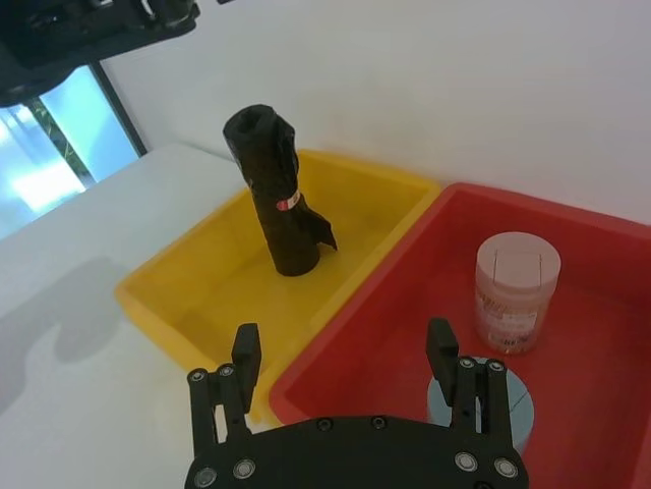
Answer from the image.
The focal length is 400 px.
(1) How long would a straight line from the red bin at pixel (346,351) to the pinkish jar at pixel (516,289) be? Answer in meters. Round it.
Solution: 0.12
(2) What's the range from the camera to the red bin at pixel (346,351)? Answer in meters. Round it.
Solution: 0.27
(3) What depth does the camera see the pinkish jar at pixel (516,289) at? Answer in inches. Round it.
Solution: 10
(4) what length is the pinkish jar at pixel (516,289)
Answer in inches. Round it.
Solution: 3
